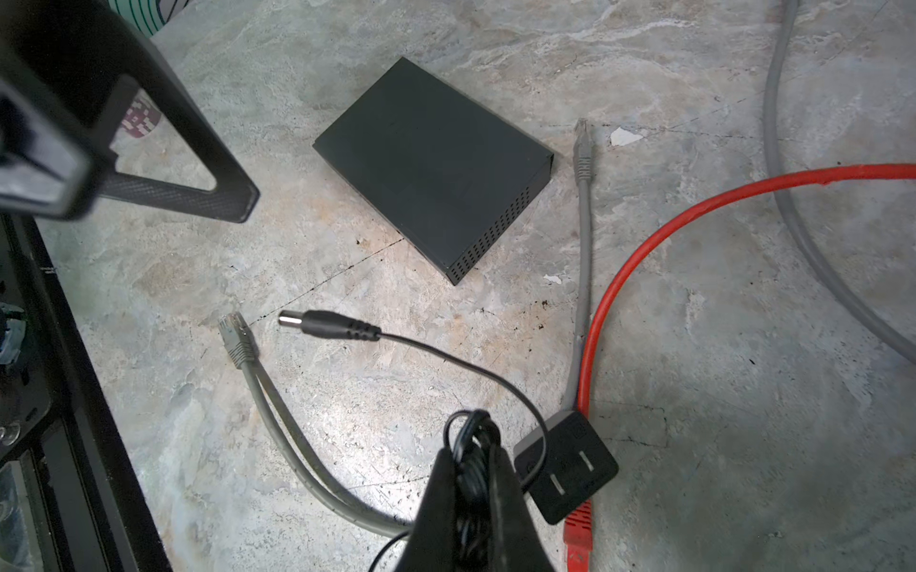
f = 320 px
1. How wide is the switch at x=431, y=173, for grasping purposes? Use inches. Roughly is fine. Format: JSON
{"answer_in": 4}
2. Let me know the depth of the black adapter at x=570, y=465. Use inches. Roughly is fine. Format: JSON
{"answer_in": 5}
